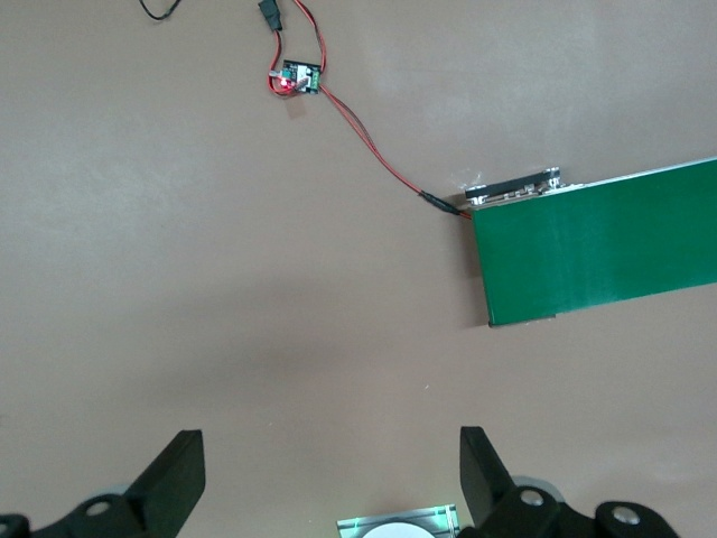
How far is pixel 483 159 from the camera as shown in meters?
0.57

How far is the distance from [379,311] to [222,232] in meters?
0.25

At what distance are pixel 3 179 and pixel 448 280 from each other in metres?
0.64

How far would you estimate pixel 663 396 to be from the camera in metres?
0.63

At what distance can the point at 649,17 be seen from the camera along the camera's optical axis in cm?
52.6

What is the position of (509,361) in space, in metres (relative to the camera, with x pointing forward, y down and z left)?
(0.631, 0.127, -0.214)

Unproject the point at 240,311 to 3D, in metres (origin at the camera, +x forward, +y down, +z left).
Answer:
(0.635, 0.054, 0.178)

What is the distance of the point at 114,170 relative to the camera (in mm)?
600

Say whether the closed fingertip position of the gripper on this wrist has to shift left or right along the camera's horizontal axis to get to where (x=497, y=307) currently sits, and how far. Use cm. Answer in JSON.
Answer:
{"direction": "right", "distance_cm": 18.1}

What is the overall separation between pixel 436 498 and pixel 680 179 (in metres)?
0.56

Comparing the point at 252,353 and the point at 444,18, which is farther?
the point at 252,353

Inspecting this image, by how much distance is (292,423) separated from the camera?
0.67 meters

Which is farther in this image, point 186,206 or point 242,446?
point 242,446

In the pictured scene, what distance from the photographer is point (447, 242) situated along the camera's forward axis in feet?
1.96

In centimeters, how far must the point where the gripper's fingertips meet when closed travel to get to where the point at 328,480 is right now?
59.1

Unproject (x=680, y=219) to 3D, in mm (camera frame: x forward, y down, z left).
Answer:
(508, -65, -376)

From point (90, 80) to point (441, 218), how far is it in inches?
19.92

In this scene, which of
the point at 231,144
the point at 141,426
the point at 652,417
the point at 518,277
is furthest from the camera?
the point at 141,426

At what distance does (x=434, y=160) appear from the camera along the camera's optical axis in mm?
576

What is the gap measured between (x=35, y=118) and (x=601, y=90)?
2.466 ft

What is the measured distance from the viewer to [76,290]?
25.23 inches

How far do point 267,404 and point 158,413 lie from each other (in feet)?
0.58

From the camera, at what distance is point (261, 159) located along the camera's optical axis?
587mm

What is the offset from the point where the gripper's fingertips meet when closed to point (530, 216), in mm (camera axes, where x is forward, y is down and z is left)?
(354, -131, -212)

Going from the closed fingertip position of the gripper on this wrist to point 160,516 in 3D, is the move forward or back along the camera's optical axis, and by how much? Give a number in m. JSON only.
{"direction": "back", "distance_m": 0.047}

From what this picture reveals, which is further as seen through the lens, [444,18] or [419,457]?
[419,457]

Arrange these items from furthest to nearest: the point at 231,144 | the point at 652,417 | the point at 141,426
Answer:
the point at 141,426
the point at 652,417
the point at 231,144
